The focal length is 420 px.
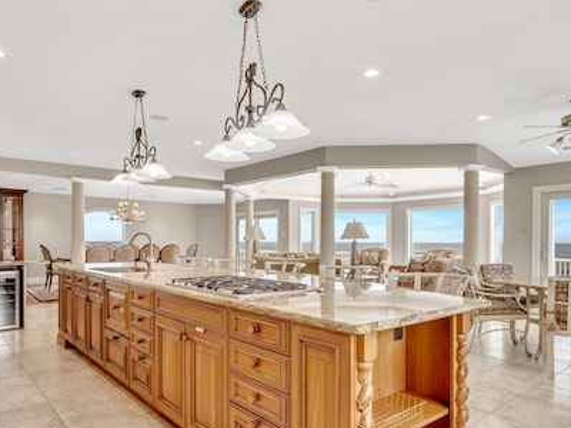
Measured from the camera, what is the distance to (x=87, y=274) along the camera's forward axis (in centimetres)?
365

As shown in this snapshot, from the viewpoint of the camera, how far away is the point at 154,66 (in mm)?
3380

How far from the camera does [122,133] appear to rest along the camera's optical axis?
5.52 meters

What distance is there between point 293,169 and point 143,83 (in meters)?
3.18

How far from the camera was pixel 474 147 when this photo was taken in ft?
18.9

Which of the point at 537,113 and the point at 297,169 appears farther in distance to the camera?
the point at 297,169

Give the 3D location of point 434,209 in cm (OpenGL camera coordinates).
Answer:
(384, 10, -1077)

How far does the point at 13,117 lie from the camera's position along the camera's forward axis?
4.87m

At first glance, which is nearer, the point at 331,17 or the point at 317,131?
the point at 331,17

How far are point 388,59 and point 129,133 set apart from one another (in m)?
3.60

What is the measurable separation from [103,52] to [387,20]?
1974 mm

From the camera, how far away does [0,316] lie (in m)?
5.34

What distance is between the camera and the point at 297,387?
5.00 feet

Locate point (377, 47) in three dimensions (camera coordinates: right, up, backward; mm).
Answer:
(643, 1143, -3013)

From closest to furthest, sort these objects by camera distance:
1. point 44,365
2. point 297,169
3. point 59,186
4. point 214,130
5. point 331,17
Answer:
point 331,17 < point 44,365 < point 214,130 < point 297,169 < point 59,186

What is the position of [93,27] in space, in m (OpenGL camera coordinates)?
(-1.20, 1.16, -2.80)

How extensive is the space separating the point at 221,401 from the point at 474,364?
2771 mm

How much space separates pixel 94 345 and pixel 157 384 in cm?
131

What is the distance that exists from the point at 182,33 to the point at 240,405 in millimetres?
2309

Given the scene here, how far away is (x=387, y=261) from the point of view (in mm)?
9767

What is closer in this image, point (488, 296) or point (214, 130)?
point (488, 296)

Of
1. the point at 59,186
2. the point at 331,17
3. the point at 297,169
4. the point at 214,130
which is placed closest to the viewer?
the point at 331,17

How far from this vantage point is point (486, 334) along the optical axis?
4932 millimetres
